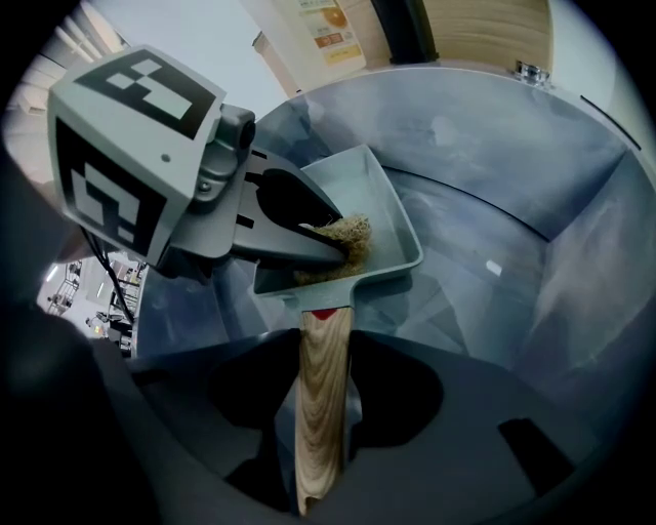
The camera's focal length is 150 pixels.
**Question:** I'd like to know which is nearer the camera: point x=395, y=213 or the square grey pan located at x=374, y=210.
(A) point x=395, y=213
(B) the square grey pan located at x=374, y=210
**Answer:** (A) point x=395, y=213

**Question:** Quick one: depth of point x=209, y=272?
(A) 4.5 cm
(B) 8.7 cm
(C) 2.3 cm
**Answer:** (B) 8.7 cm

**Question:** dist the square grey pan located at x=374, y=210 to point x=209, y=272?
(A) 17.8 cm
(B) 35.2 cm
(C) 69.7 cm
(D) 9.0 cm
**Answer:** (A) 17.8 cm

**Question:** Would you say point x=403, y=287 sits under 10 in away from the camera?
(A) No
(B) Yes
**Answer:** (B) Yes

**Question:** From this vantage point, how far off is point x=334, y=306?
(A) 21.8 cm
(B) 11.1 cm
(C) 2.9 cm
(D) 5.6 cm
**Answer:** (B) 11.1 cm

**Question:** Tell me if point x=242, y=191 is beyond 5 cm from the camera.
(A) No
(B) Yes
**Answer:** (B) Yes

